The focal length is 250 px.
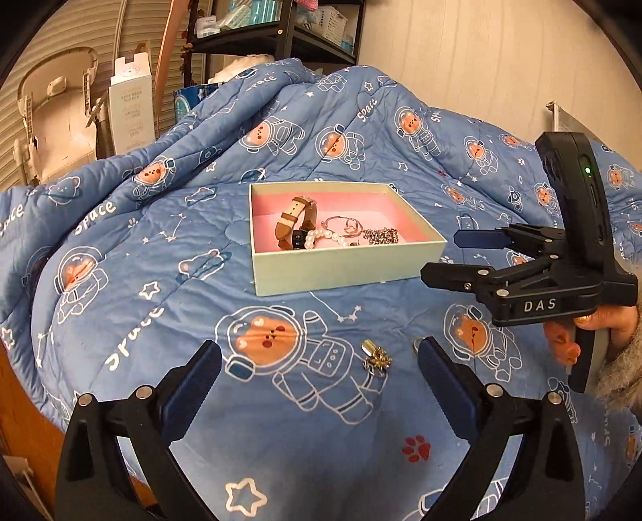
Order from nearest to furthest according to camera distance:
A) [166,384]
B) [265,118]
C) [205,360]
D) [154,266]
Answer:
[166,384]
[205,360]
[154,266]
[265,118]

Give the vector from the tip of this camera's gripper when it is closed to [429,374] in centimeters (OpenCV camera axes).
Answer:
(4.8, 1.1, -3.7)

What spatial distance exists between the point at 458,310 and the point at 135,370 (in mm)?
303

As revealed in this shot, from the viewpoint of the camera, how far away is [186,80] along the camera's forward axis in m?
0.671

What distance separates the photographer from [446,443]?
0.402ft

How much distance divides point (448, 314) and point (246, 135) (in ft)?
1.374

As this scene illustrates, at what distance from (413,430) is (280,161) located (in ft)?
1.430

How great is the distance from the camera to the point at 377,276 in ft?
0.793

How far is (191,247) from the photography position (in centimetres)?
25.0

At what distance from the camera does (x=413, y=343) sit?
19.4 centimetres

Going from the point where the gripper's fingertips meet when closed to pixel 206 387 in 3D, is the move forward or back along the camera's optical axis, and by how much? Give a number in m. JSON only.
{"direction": "back", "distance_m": 0.044}

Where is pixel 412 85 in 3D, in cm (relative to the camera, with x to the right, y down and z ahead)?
(51.0, -102.0, 100.5)

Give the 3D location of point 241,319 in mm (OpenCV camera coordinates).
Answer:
(-64, 40, 190)

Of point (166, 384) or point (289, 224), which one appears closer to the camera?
point (166, 384)

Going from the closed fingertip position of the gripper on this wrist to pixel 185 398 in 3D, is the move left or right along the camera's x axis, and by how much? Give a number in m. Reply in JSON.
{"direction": "left", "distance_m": 0.048}

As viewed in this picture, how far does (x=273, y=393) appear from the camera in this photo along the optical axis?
0.477ft

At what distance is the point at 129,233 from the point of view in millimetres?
248

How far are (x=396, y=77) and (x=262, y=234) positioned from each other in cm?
135.3

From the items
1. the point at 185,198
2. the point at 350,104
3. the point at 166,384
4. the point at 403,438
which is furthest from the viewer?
the point at 350,104

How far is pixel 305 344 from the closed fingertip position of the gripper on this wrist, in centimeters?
5.5

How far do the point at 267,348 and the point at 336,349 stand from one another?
0.171ft

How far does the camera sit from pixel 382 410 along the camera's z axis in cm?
14.4

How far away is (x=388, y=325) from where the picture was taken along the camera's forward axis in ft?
0.676

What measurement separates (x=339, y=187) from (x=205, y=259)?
0.199 m

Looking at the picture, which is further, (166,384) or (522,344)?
(522,344)

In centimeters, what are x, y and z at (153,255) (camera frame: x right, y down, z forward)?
(-18.5, -1.6, 22.7)

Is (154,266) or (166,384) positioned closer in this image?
(166,384)
